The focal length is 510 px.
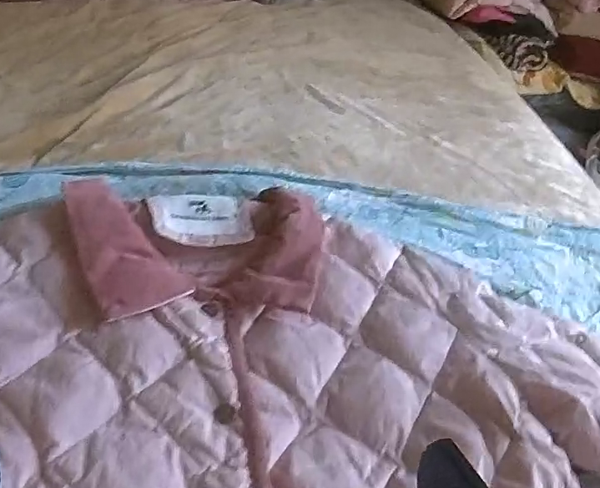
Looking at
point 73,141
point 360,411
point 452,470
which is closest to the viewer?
point 452,470

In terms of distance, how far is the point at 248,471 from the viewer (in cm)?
29.5

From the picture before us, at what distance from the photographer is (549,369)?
15.48 inches

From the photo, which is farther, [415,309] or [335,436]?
[415,309]

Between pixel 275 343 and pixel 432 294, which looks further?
pixel 432 294

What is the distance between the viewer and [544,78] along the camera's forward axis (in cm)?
147.3

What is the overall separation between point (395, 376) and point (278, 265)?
0.13 metres

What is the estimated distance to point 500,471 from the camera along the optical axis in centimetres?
32.2

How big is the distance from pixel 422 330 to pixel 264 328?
0.434ft

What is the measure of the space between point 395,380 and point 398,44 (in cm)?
96.3

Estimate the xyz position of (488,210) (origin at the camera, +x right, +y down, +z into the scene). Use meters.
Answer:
(0.250, -0.049, 0.649)

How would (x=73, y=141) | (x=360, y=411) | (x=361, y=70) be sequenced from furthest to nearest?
1. (x=361, y=70)
2. (x=73, y=141)
3. (x=360, y=411)

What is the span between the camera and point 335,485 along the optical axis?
30.1 centimetres

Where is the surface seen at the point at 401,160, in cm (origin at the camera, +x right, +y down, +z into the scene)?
(14.3, -11.6, 70.3)

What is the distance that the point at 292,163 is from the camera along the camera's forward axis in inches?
24.54

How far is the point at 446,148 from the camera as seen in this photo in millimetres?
769

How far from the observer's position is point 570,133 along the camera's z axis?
1555 mm

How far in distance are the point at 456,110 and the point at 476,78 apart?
9.67 inches

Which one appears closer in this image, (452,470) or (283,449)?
(452,470)

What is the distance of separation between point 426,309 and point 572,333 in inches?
6.52

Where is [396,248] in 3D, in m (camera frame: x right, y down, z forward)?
(0.094, 0.003, 0.494)

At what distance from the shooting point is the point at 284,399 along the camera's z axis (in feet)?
1.14

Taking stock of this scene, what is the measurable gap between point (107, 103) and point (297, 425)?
1.702 feet
